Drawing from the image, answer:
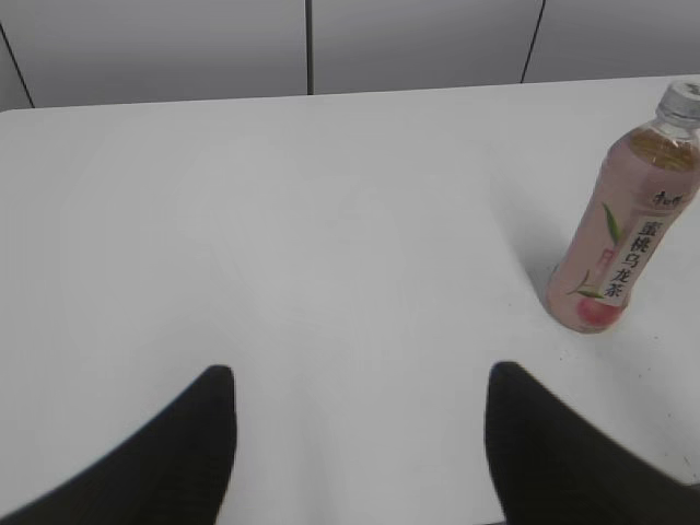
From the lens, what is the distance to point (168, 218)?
1.686ft

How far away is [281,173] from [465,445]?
331 mm

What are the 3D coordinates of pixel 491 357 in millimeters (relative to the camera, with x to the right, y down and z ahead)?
(108, 86, 413)

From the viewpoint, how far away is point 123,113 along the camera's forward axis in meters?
0.644

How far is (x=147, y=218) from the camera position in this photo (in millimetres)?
513

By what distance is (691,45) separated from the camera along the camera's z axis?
81.3 cm

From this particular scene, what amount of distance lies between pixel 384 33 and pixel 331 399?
0.536m

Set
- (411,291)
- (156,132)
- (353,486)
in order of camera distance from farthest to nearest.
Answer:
1. (156,132)
2. (411,291)
3. (353,486)

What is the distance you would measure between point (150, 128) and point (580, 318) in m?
0.494

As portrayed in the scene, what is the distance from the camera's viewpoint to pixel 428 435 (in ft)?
1.202

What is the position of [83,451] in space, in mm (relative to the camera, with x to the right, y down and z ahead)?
(-172, 134, 351)

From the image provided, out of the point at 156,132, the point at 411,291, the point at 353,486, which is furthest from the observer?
the point at 156,132

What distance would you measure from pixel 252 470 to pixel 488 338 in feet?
0.662

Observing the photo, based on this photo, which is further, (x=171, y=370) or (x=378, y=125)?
(x=378, y=125)

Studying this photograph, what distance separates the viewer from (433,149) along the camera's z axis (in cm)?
61.2

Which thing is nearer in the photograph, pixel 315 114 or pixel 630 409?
pixel 630 409

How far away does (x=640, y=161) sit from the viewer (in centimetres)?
33.9

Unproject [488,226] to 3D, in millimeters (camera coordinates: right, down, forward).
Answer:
(133, -17, 520)

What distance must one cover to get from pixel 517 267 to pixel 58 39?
0.607 m

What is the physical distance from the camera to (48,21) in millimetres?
653

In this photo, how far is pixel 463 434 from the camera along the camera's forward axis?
0.368 m

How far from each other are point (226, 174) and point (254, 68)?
23.6 cm
